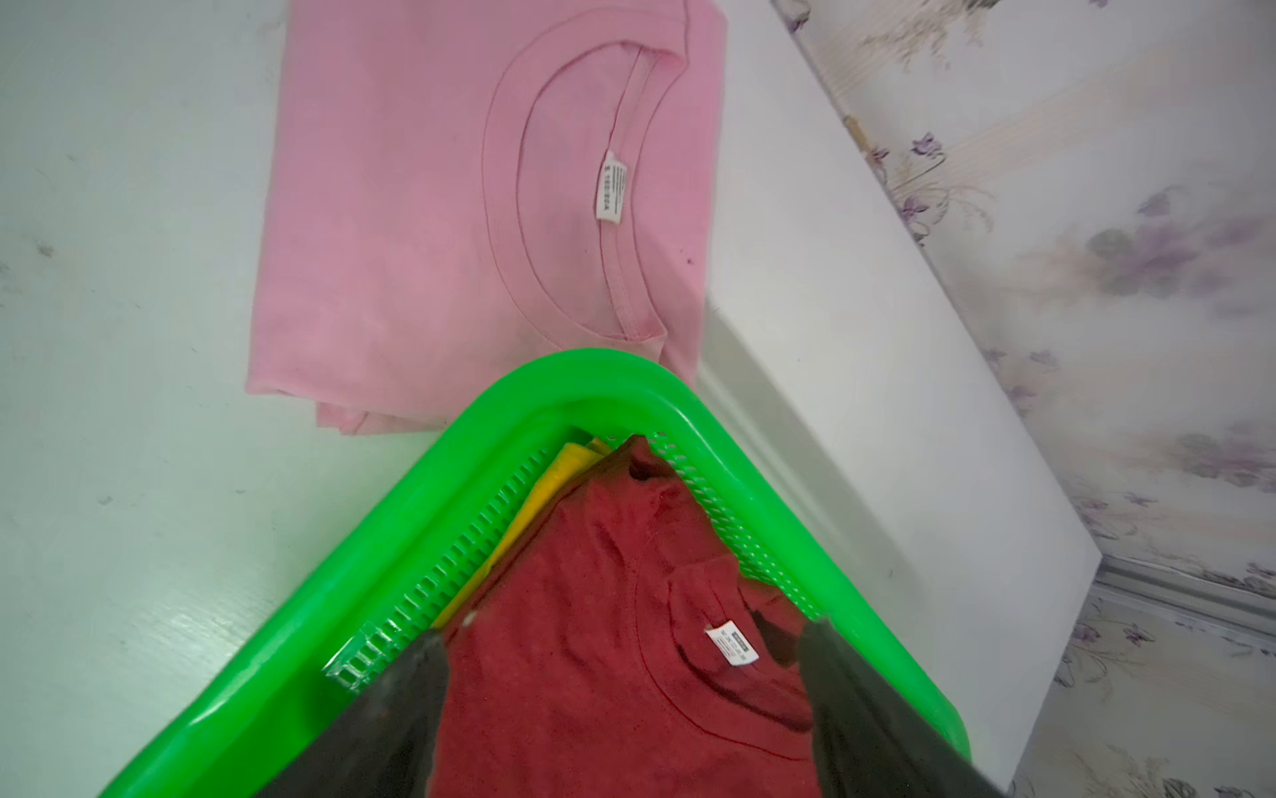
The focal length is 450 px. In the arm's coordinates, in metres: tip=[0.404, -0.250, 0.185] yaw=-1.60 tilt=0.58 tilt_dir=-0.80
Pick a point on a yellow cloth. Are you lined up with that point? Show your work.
Yellow cloth: pixel (578, 458)
Going straight down, the gripper lands at: (521, 493)
Offset right in the picture ~ 0.030 m
Offset up in the picture ~ 0.012 m
Picture right, in the arm's axes = (cos(yaw), sin(yaw)) = (cos(-1.60), sin(-1.60)) = (-0.029, -1.000)
Picture up, in the arm's axes = (-sin(yaw), cos(yaw)) = (1.000, -0.029)
Move = offset right * picture right + offset up * picture up = 0.030 * (-0.029, -1.000) + 0.012 * (1.000, -0.029) = (0.011, -0.030) m
Target = tip + move = (0.404, -0.250) + (0.011, -0.030) = (0.415, -0.280) m
Length of the move = sqrt(0.011**2 + (-0.030)**2) = 0.032 m
Lined up (within 0.02 m)? 0.032 >= 0.02, so no
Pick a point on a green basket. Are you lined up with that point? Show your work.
Green basket: pixel (440, 550)
Going straight down, the gripper lands at: (521, 493)
Offset right in the picture ~ -0.036 m
Offset up in the picture ~ -0.017 m
Picture right, in the arm's axes = (cos(yaw), sin(yaw)) = (cos(-1.60), sin(-1.60)) = (-0.029, -1.000)
Picture up, in the arm's axes = (-sin(yaw), cos(yaw)) = (1.000, -0.029)
Move = offset right * picture right + offset up * picture up = -0.036 * (-0.029, -1.000) + (-0.017) * (1.000, -0.029) = (-0.016, 0.036) m
Target = tip + move = (0.404, -0.250) + (-0.016, 0.036) = (0.388, -0.214) m
Length of the move = sqrt((-0.016)**2 + 0.036**2) = 0.039 m
Lined up (within 0.02 m)? 0.039 >= 0.02, so no
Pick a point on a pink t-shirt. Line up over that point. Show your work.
Pink t-shirt: pixel (445, 264)
Going straight down, the gripper lands at: (521, 493)
Offset right in the picture ~ -0.028 m
Offset up in the picture ~ 0.103 m
Picture right, in the arm's axes = (cos(yaw), sin(yaw)) = (cos(-1.60), sin(-1.60)) = (-0.029, -1.000)
Picture up, in the arm's axes = (-sin(yaw), cos(yaw)) = (1.000, -0.029)
Move = offset right * picture right + offset up * picture up = -0.028 * (-0.029, -1.000) + 0.103 * (1.000, -0.029) = (0.104, 0.025) m
Target = tip + move = (0.404, -0.250) + (0.104, 0.025) = (0.508, -0.225) m
Length of the move = sqrt(0.104**2 + 0.025**2) = 0.107 m
Lined up to begin with (within 0.02 m)? 0.107 >= 0.02, so no
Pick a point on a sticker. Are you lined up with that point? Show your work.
Sticker: pixel (609, 203)
Going straight down, the gripper lands at: (521, 493)
Offset right in the picture ~ 0.061 m
Offset up in the picture ~ 0.143 m
Picture right, in the arm's axes = (cos(yaw), sin(yaw)) = (cos(-1.60), sin(-1.60)) = (-0.029, -1.000)
Picture up, in the arm's axes = (-sin(yaw), cos(yaw)) = (1.000, -0.029)
Move = offset right * picture right + offset up * picture up = 0.061 * (-0.029, -1.000) + 0.143 * (1.000, -0.029) = (0.141, -0.065) m
Target = tip + move = (0.404, -0.250) + (0.141, -0.065) = (0.545, -0.315) m
Length of the move = sqrt(0.141**2 + (-0.065)**2) = 0.155 m
Lined up (within 0.02 m)? 0.155 >= 0.02, so no
